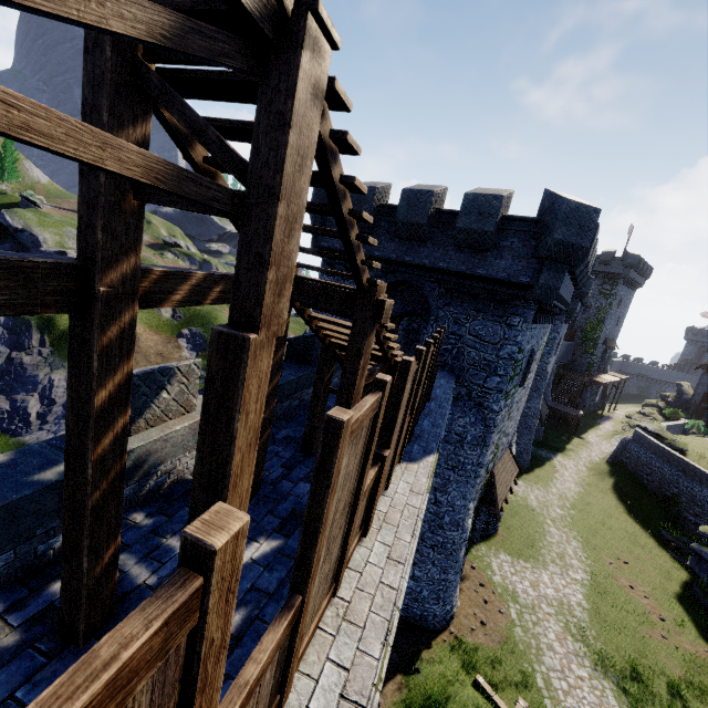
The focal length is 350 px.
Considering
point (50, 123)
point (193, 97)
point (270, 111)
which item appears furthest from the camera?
point (193, 97)

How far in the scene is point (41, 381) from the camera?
31812 millimetres

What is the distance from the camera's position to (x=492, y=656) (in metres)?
14.2

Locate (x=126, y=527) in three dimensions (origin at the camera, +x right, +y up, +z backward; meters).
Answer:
(-3.17, -2.41, -4.93)

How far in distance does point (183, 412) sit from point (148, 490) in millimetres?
1297

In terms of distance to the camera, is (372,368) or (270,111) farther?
(372,368)

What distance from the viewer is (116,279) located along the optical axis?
2783mm

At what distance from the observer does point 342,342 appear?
718 centimetres

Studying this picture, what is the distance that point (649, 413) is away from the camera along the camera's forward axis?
163 feet

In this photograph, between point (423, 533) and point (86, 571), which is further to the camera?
point (423, 533)

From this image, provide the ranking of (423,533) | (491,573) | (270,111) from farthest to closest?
(491,573)
(423,533)
(270,111)

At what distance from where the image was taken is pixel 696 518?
82.7 ft

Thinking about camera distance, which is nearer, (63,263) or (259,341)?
(259,341)

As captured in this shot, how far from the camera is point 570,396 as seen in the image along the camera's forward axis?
44281 mm

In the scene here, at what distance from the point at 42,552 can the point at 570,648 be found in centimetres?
2000

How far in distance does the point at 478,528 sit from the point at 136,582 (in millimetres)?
20415

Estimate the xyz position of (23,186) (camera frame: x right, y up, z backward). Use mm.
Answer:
(-59613, 30256, -63906)

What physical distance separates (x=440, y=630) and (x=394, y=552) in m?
14.5

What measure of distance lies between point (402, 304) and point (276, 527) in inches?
492

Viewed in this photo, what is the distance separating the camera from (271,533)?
5379mm

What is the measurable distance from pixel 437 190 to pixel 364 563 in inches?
511

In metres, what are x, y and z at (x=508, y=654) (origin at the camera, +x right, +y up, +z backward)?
(6.29, -12.24, -14.43)

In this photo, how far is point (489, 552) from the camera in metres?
20.0
